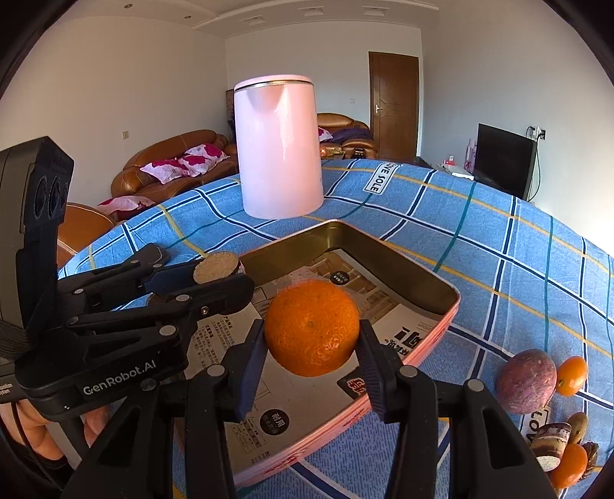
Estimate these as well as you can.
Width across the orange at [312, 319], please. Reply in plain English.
I'd estimate 43 mm.
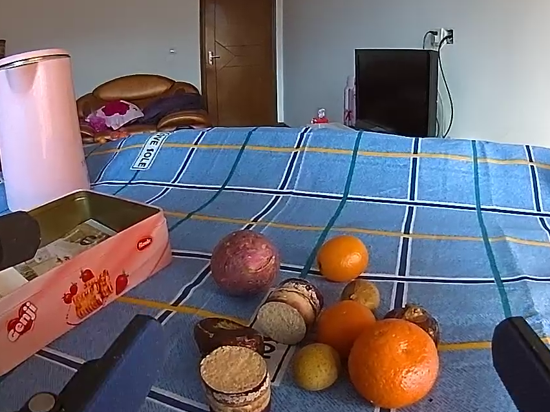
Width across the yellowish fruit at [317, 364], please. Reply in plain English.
I'd estimate 26 mm.
